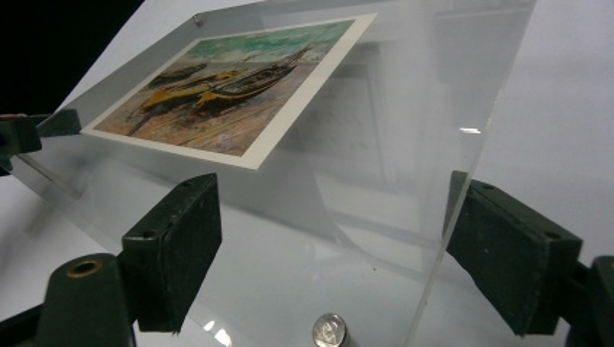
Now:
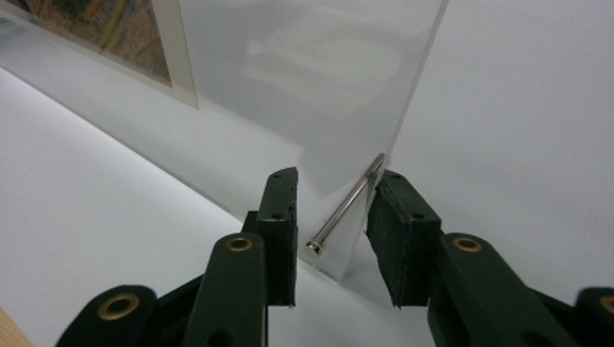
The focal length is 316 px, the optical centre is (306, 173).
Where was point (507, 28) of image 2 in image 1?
[559, 77]
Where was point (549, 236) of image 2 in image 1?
out of view
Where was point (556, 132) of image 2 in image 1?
out of view
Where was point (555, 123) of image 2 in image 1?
out of view
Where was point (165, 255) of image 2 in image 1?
out of view
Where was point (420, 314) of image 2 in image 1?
out of view
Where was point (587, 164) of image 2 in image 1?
out of view
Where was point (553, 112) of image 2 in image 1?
out of view
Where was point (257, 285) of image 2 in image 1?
on the gripper
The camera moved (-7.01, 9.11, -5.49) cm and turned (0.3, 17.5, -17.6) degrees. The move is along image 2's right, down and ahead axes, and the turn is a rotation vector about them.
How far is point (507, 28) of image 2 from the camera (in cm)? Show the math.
Match in image 1: (559, 77)
Lens distortion: small
With the camera's turn undone = (559, 77) rotated by (-0.3, -17.5, 17.6) degrees = (442, 149)
Parallax in y = 149 − 28 = 121 px
Pixels from centre = 149 − 173 = -24 px
Depth = (focal length × move down − pixels from centre × move ahead) / parallax = (316 × 9.11 − (-24) × (-5.49)) / 121 = (2878.76 − 131.76) / 121 = 2747 / 121 = 22.7 cm
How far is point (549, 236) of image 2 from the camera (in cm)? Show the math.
Match in image 1: out of view, so can't triangulate
Depth by eye ≈ 13.8 cm
